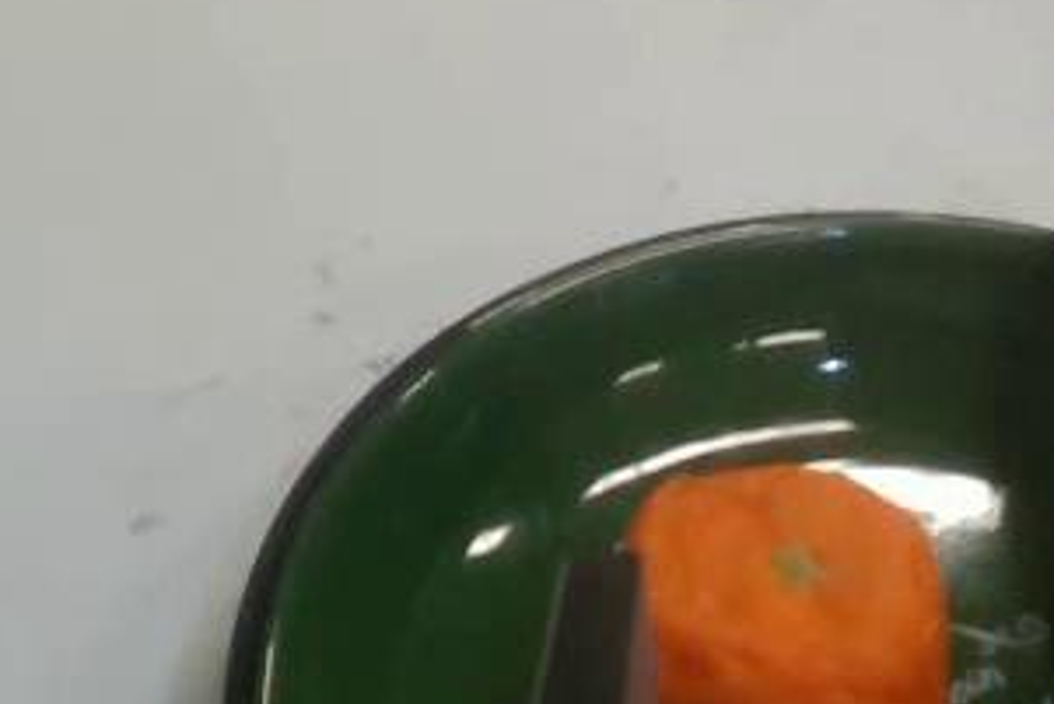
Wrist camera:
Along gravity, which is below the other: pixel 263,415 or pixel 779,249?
pixel 263,415
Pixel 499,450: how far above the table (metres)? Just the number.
0.019
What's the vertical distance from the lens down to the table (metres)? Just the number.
0.276
